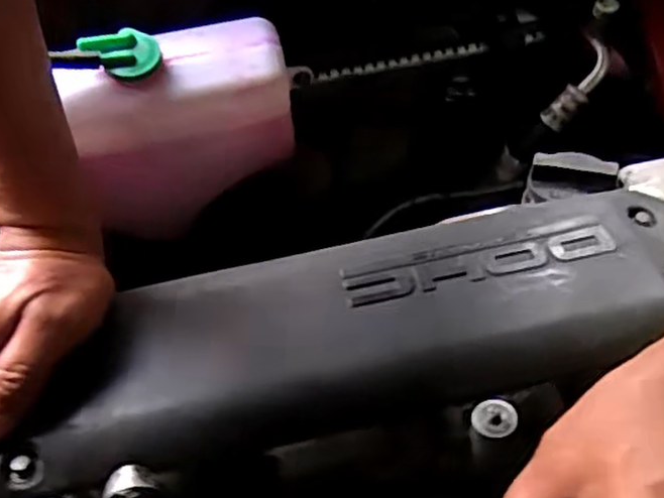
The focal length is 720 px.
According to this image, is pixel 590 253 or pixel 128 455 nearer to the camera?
pixel 128 455

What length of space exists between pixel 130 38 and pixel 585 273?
347 millimetres

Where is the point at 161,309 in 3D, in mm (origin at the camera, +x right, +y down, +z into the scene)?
(-89, 32, 375)

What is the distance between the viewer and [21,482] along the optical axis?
329mm

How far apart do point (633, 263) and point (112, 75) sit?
357mm

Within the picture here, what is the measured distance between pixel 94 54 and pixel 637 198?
0.370 metres

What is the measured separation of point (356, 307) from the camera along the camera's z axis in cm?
37.1

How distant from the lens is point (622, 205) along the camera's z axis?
0.409 metres

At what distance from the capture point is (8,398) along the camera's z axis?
32.8 cm

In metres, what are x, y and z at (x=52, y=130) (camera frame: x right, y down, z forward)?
(-0.146, -0.062, 0.376)

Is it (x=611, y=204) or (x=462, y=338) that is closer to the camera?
(x=462, y=338)

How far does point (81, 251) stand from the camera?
1.237 feet

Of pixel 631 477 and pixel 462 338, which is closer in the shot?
pixel 631 477

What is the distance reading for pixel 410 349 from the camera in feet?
1.178

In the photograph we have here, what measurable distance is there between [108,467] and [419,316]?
0.166 metres

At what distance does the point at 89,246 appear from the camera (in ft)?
1.253

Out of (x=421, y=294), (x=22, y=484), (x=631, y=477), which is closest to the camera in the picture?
(x=631, y=477)

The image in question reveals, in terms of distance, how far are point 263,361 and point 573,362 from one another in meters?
0.150

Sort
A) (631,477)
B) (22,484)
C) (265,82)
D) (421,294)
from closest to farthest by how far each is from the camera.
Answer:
(631,477) → (22,484) → (421,294) → (265,82)

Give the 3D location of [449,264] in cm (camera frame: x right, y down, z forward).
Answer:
(6.3, 0.8, 38.6)

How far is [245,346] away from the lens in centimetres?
36.2

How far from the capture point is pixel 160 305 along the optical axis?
1.240 feet

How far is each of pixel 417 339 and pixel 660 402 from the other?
0.449ft
